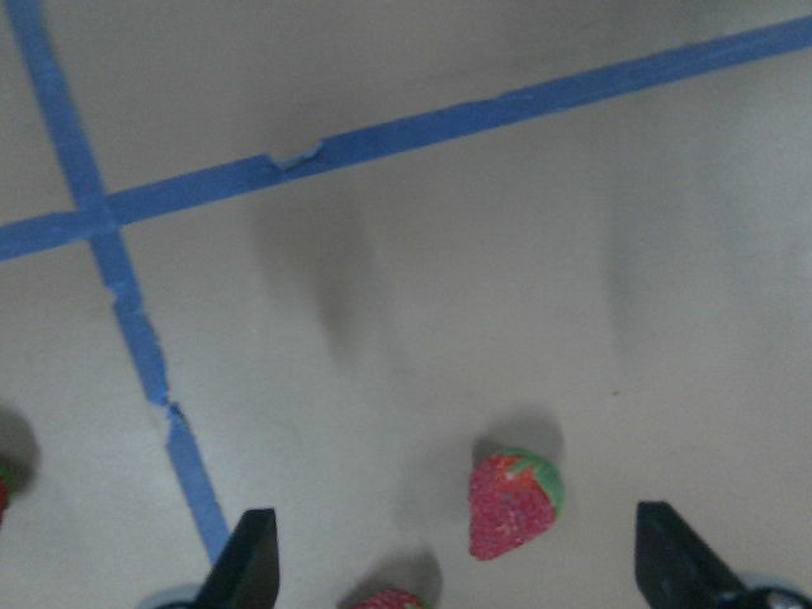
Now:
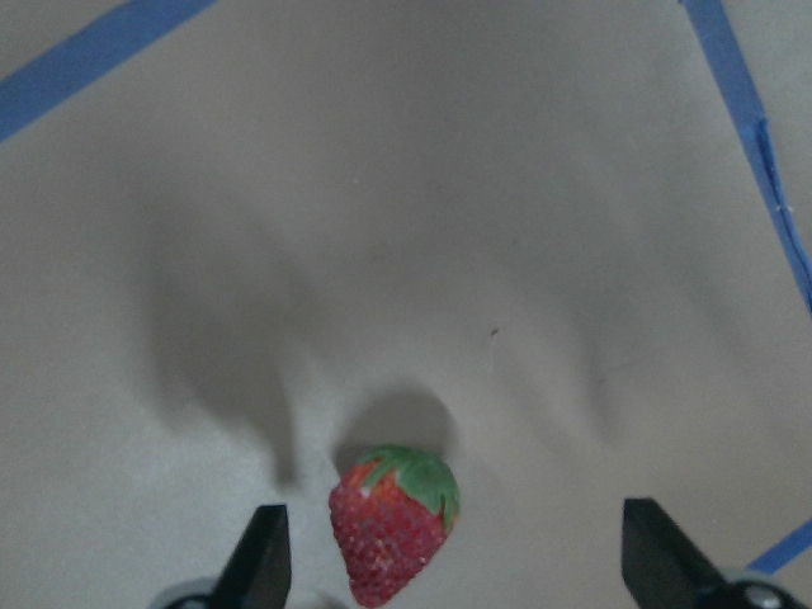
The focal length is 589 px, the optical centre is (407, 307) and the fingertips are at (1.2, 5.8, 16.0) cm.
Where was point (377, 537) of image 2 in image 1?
[511, 508]
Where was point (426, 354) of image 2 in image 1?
[564, 393]
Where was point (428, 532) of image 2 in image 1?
[545, 516]
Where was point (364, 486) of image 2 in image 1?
[509, 471]
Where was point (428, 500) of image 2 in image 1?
[552, 495]
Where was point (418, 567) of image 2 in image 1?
[527, 540]
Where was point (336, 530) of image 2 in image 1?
[474, 496]
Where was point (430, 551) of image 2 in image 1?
[539, 530]
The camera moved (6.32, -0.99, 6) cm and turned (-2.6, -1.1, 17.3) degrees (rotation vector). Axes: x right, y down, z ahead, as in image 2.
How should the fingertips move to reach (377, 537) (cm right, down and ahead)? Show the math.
Same point in image 1: (511, 508)
Lens distortion: small
Without the rotation = (511, 508) rotated by (2.6, 1.1, -17.3) degrees = (572, 439)
Disparity in x = 572 − 377 = 195 px
Pixels from centre = 572 − 407 = 165 px
Depth = (focal length × move right − pixels from centre × move ahead) ÷ disparity = (589 × 6.32 − 165 × 6) ÷ 195 = (3722.48 − 990) ÷ 195 = 2732.48 ÷ 195 = 14.0 cm
Right of the camera = (x − centre x) × depth ÷ focal length = (377 − 407) × 14.0 ÷ 589 = -0.7 cm
Down from the camera = (y − centre y) × depth ÷ focal length = (537 − 307) × 14.0 ÷ 589 = 5.5 cm
Offset = (right, down, depth) − fingertips = (-0.7, 5.5, 14.0) − (1.2, 5.8, 16.0) = (-1.9, -0.3, -2.0) cm
If I closed now, would that point be between the fingertips? yes
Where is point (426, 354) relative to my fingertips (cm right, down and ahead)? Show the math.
Same point in image 1: (564, 393)
Lens distortion: small
Without the rotation = (564, 393) rotated by (2.6, 1.1, -17.3) degrees = (590, 314)
Disparity in x = 590 − 426 = 164 px
Pixels from centre = 590 − 407 = 183 px
Depth = (focal length × move right − pixels from centre × move ahead) ÷ disparity = (589 × 6.32 − 183 × 6) ÷ 164 = (3722.48 − 1098) ÷ 164 = 2624.48 ÷ 164 = 16.0 cm
Right of the camera = (x − centre x) × depth ÷ focal length = (426 − 407) × 16.0 ÷ 589 = 0.5 cm
Down from the camera = (y − centre y) × depth ÷ focal length = (354 − 307) × 16.0 ÷ 589 = 1.3 cm
Offset = (right, down, depth) − fingertips = (0.5, 1.3, 16.0) − (1.2, 5.8, 16.0) = (-0.7, -4.5, 0.0) cm
If I closed now, would that point be between the fingertips? no
